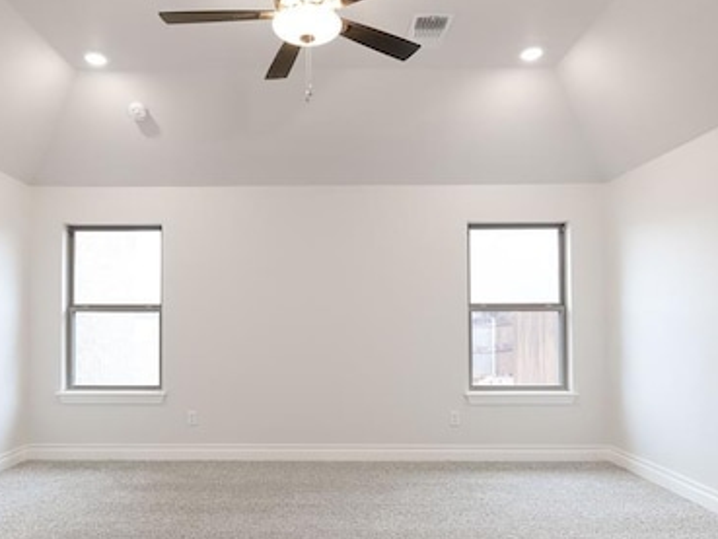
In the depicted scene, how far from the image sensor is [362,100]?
12.3 feet

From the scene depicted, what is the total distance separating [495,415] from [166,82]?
3.60 m

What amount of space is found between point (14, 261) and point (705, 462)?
5125 millimetres

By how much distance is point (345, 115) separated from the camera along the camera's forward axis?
151 inches

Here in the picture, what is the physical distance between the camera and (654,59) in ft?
10.5

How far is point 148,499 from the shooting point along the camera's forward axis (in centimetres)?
301

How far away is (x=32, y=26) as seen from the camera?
2944mm

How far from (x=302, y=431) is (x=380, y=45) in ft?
9.58

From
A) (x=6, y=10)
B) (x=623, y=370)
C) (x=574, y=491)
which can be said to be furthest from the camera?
(x=623, y=370)

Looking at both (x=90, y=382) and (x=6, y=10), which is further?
(x=90, y=382)

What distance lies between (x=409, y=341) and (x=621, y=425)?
178 centimetres

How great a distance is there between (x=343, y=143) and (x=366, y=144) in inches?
7.2

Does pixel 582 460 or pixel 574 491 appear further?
pixel 582 460

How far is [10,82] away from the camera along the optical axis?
318cm

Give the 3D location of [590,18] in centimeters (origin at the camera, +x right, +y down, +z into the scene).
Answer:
(131, -142, 320)

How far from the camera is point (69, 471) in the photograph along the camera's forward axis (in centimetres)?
352

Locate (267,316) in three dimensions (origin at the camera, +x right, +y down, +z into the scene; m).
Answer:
(-0.79, 0.41, 4.14)

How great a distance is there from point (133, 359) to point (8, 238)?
4.44 feet

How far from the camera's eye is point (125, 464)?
3.77m

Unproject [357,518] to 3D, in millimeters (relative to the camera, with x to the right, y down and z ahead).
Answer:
(-19, 1462, 2796)

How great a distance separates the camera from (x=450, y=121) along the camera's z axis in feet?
13.0

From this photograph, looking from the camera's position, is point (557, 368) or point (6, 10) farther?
point (557, 368)

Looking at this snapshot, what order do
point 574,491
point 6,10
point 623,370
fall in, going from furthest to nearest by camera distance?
point 623,370 > point 574,491 > point 6,10
